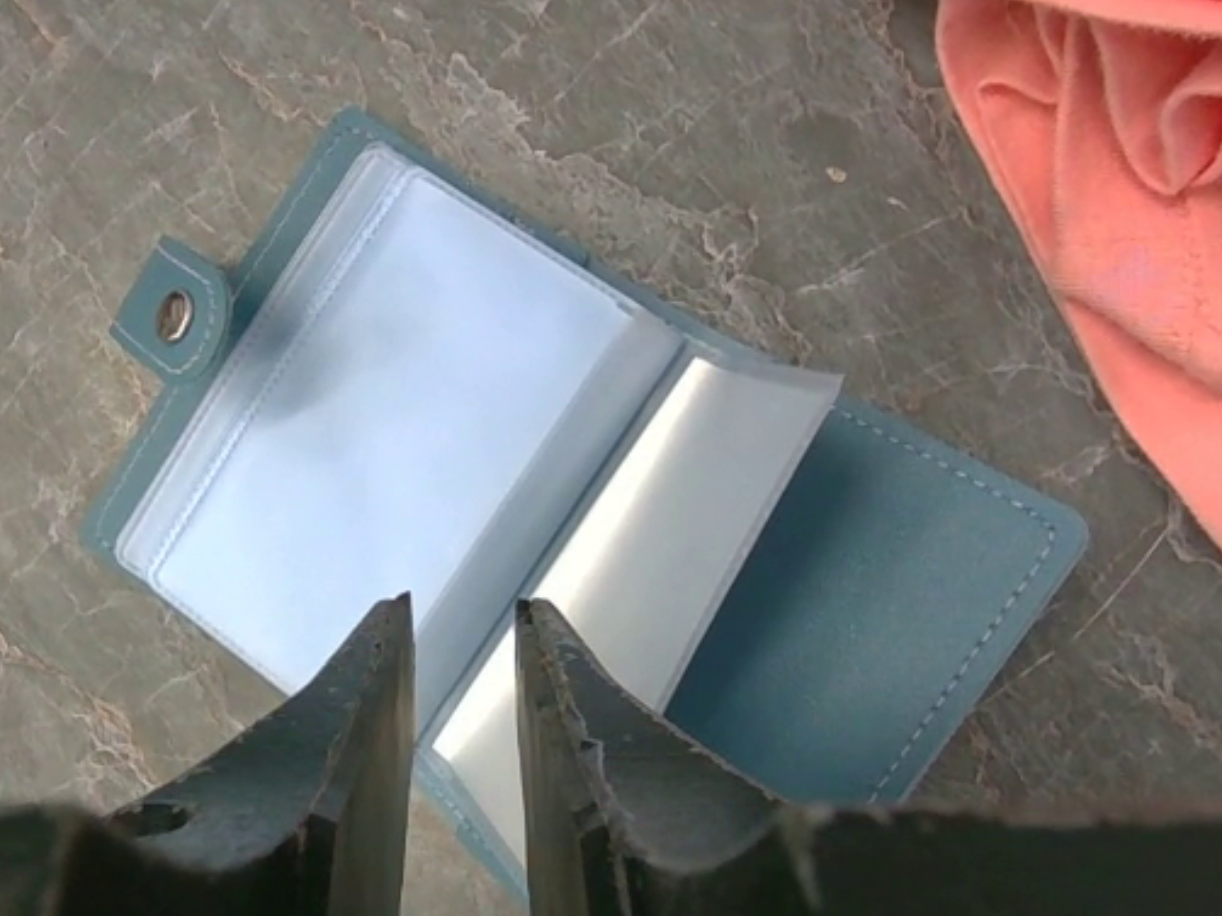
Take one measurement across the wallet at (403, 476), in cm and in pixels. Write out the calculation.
Actual span ≈ 16.3 cm
Endpoints: (117, 313), (921, 771)
Span in the image = sqrt((921 - 117)^2 + (771 - 313)^2) = 925 px
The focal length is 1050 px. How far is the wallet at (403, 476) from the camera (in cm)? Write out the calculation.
Depth = focal length * actual span / span in the image = 1050 * 16.3 / 925 = 18.5 cm
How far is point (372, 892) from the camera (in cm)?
8.9
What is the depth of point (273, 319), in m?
0.203
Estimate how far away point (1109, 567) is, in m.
0.188
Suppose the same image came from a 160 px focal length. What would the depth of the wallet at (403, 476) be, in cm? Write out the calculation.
Depth = focal length * actual span / span in the image = 160 * 16.3 / 925 = 2.8 cm
